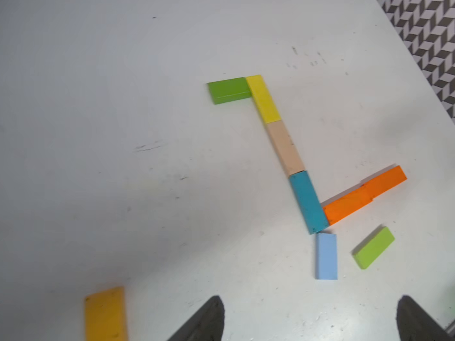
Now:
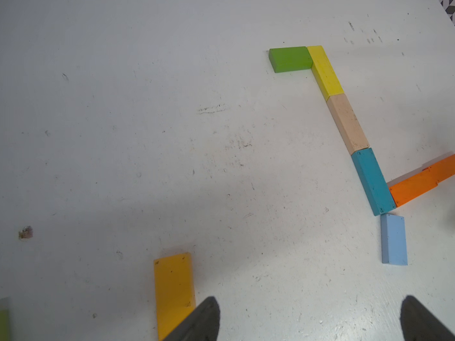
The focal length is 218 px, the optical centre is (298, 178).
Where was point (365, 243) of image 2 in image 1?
[298, 261]
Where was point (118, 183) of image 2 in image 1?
[53, 226]
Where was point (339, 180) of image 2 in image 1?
[276, 203]
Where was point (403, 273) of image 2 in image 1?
[336, 286]
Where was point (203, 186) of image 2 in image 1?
[138, 222]
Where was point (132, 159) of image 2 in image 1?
[67, 202]
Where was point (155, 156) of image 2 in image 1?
[90, 197]
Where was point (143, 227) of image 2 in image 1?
[77, 266]
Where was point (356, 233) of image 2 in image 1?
[290, 253]
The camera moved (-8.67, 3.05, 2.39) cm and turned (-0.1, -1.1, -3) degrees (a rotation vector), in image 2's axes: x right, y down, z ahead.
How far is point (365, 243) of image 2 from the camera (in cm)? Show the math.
Match in image 1: (298, 261)
Lens distortion: small, but non-square pixels can throw off triangulation
Estimated depth ≈ 28.3 cm
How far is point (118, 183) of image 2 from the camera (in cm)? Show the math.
Match in image 1: (53, 226)
Lens distortion: small
Corrected for the turn = (53, 226) rotated by (0.1, 1.1, 3) degrees = (60, 212)
Parallax in x = 60 − 118 = -58 px
Pixels from centre = 60 − 298 = -238 px
Depth = (focal length × move right − pixels from centre × move ahead) / parallax = (218 × (-8.67) − (-238) × 2.39) / (-58) = (-1890.06 − (-568.82)) / (-58) = -1321.24 / (-58) = 22.8 cm
